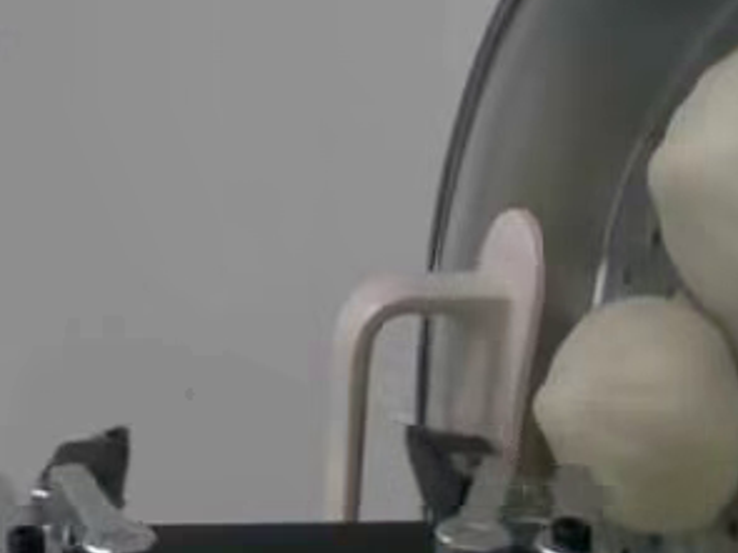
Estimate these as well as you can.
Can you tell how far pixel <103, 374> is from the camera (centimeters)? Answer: 52.8
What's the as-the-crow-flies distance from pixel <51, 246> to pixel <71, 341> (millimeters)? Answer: 64
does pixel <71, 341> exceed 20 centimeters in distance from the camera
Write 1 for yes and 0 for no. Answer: 1
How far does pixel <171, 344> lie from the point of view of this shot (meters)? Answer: 0.534
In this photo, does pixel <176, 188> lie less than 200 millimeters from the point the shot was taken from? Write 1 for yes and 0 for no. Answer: 0
